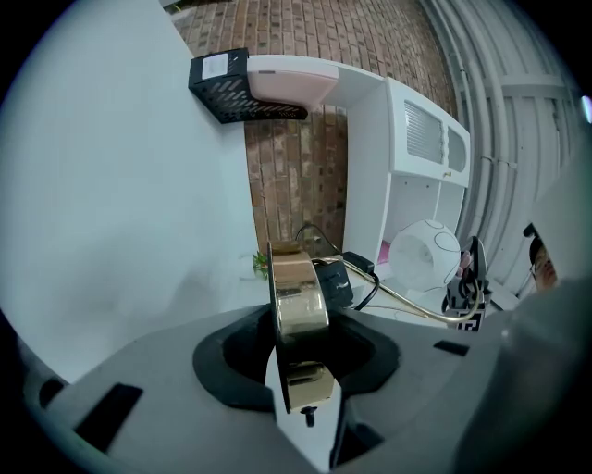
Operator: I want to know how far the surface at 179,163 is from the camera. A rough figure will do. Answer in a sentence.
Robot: The surface at 179,163 appears at a camera distance of 200mm.
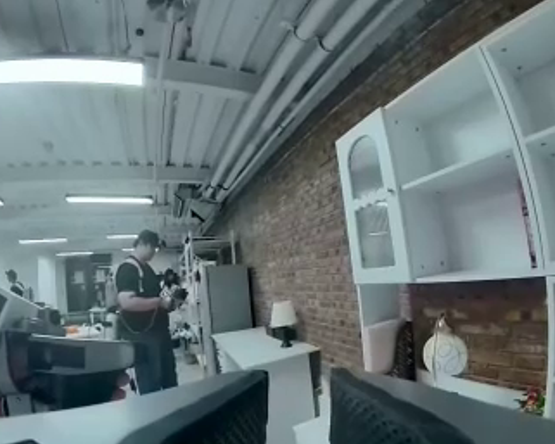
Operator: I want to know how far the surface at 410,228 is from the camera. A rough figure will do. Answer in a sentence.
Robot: The surface at 410,228 appears at a camera distance of 828mm.
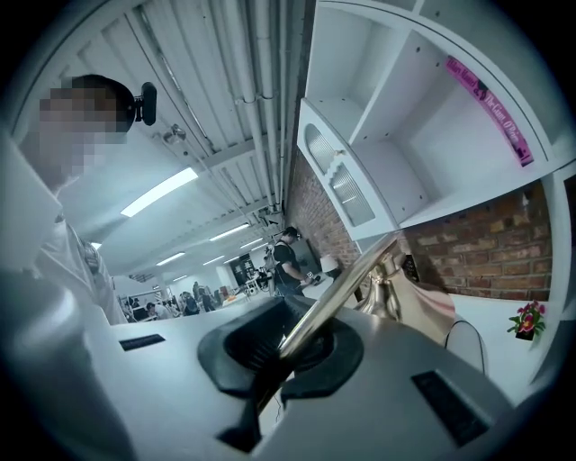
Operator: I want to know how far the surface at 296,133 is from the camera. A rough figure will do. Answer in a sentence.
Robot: The surface at 296,133 appears at a camera distance of 1359mm.
